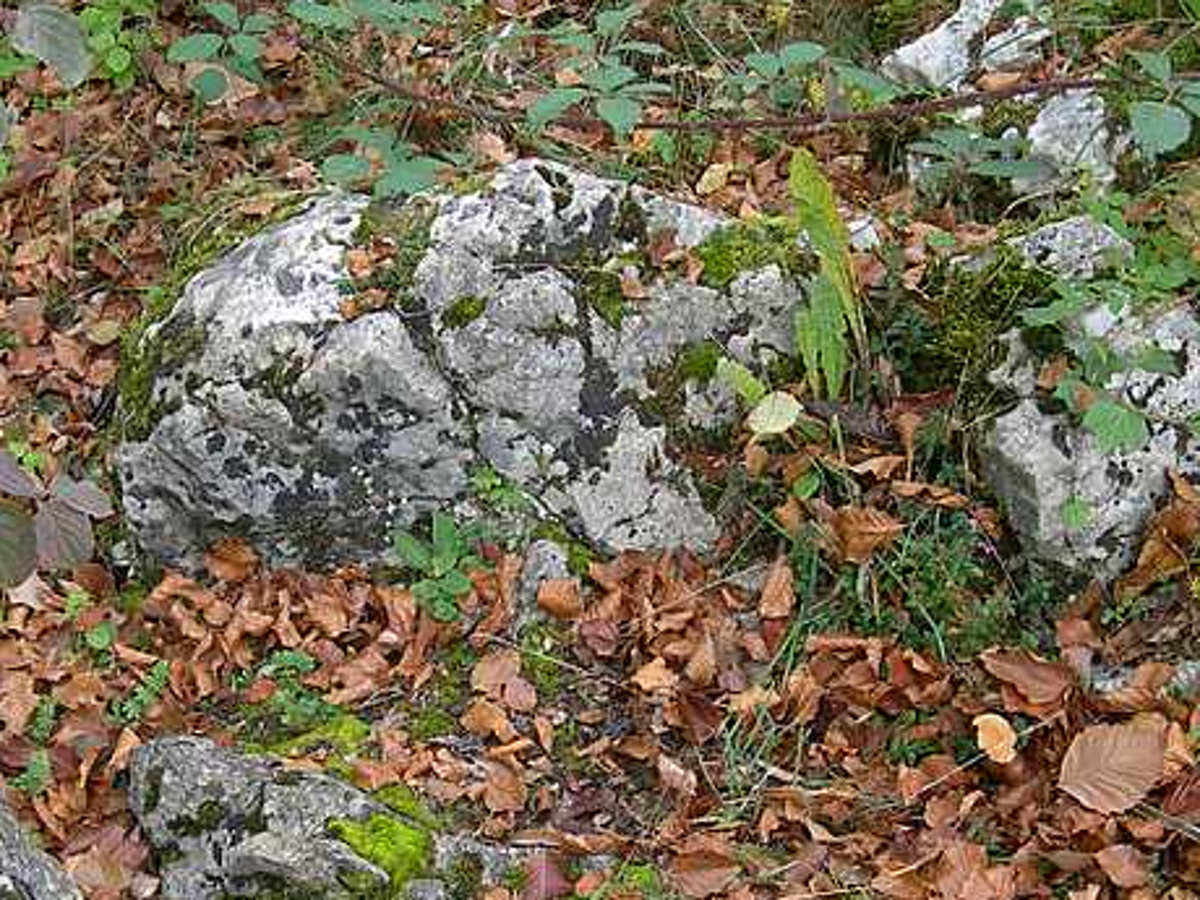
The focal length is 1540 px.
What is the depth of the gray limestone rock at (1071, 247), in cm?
403.1
